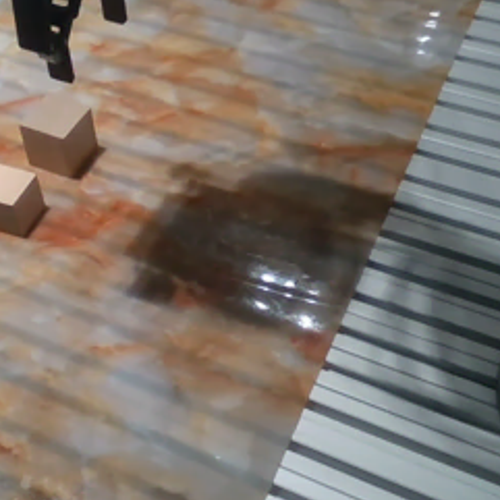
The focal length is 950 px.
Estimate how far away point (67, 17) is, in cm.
76.0
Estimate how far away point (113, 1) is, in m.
0.84
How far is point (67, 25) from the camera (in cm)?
76.8
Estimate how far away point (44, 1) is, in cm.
72.7
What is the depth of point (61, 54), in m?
0.78
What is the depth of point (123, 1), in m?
0.84
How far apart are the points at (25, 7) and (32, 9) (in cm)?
0.5
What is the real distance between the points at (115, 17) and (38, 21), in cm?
13.4
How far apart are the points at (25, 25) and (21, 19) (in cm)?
0.9
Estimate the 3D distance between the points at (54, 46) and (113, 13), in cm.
10.4
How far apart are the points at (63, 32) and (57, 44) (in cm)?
1.1
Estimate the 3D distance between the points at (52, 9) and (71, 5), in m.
0.02
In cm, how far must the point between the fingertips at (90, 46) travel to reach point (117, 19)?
4.3
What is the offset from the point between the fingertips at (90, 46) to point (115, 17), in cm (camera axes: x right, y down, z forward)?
2.0, -3.1, 2.2
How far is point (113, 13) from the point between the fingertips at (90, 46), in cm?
4.3
